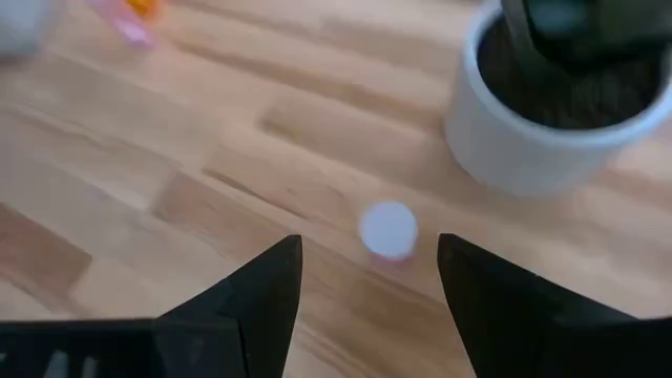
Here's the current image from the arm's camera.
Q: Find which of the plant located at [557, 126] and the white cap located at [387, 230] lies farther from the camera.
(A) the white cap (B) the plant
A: A
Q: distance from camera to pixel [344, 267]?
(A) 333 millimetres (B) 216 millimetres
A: B
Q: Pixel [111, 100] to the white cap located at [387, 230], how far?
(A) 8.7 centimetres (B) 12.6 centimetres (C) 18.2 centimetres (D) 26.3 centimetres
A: D
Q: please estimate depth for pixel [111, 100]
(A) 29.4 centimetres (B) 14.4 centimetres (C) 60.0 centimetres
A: A
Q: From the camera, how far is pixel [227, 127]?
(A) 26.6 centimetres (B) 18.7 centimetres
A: A
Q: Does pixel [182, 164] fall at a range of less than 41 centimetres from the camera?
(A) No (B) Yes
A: B
